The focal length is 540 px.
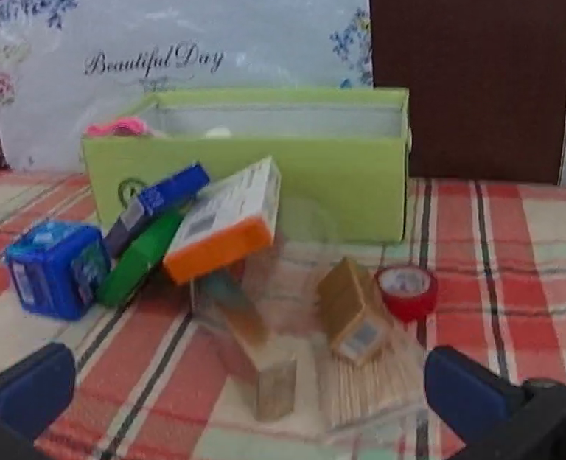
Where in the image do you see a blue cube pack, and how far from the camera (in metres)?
[59, 270], 0.338 metres

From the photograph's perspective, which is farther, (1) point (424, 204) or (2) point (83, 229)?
(1) point (424, 204)

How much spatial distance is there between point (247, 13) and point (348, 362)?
0.379m

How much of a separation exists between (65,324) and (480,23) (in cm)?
45.7

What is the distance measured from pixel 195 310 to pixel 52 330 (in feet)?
0.339

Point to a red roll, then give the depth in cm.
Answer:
(407, 290), 35.3 cm

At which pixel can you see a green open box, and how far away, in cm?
[347, 179], 41.2 cm

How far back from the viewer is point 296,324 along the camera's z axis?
351 millimetres

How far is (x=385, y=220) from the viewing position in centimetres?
42.3

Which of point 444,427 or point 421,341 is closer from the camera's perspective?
point 444,427

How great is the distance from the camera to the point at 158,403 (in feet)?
0.939

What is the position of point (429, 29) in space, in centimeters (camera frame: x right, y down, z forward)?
(14.6, -19.6, 50.0)

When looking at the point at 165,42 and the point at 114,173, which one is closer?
the point at 114,173

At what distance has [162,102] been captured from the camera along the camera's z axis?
58.2cm

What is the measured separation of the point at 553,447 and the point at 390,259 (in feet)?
1.129

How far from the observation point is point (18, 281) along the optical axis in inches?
13.92

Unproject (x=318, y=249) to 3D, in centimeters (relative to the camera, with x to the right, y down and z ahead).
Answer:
(2.8, 1.5, 43.2)

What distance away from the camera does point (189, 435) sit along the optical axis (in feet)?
0.873

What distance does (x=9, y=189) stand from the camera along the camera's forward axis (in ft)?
1.937

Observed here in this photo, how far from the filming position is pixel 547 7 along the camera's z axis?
0.465 m
